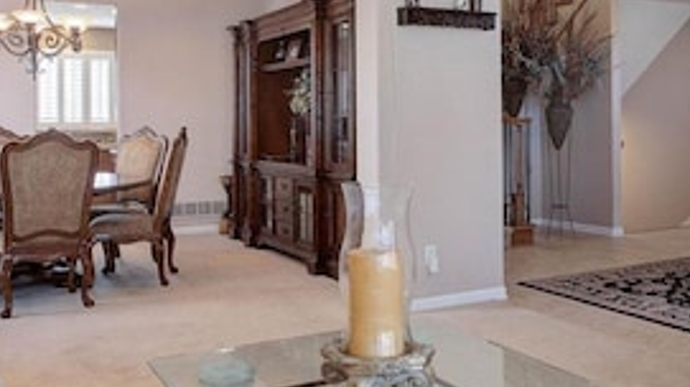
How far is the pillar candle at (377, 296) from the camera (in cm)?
200.0
